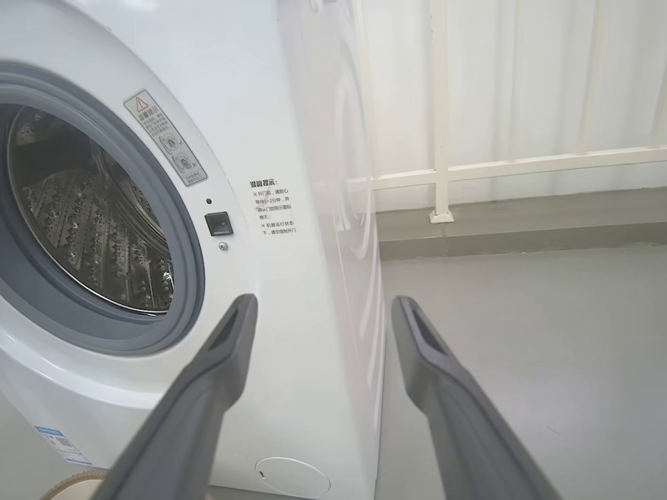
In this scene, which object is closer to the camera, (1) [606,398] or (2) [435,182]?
(1) [606,398]

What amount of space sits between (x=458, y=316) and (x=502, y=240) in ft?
1.13

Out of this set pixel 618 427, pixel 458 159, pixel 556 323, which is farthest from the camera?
pixel 458 159

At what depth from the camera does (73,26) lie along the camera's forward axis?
0.826ft

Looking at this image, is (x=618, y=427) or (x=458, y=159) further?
(x=458, y=159)

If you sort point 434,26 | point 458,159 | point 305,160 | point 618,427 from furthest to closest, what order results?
point 458,159 → point 434,26 → point 618,427 → point 305,160

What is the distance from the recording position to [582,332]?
0.74 metres

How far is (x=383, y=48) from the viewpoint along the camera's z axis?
1.04m

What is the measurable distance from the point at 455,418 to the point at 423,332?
0.03m

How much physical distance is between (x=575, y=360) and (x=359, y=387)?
21.35 inches

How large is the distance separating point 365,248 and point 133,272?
0.50m

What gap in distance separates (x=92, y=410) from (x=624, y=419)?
850 millimetres

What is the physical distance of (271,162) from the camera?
259 mm

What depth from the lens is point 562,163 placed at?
108.1 cm

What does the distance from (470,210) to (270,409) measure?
106.6cm

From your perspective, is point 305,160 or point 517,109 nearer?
point 305,160

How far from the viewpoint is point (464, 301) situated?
911mm

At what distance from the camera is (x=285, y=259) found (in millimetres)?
295

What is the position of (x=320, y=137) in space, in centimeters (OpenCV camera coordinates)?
(-1.2, -9.4, 29.5)

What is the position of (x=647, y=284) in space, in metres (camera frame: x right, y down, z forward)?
(0.765, 0.084, 0.851)

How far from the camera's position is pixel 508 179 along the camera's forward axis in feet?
4.04

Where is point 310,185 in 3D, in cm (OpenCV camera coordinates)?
(-1.8, -4.9, 26.6)

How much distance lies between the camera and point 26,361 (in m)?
0.45
